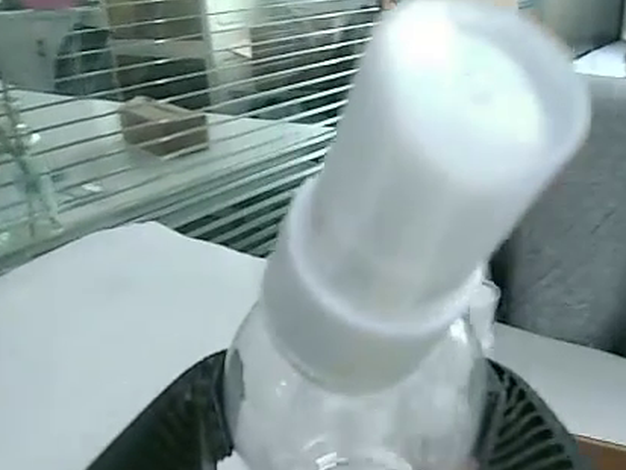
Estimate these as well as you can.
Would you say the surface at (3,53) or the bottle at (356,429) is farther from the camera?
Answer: The surface at (3,53)
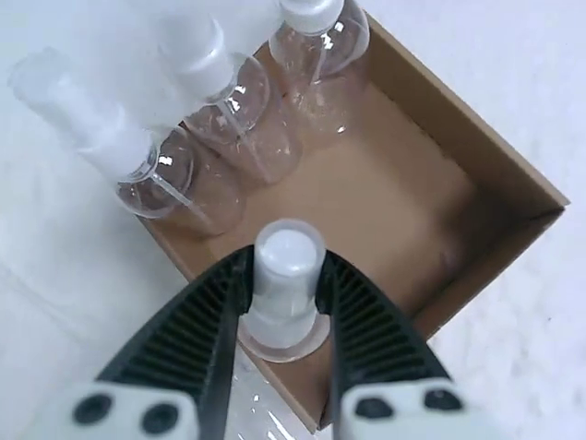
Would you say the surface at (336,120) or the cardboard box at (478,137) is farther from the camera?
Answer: The surface at (336,120)
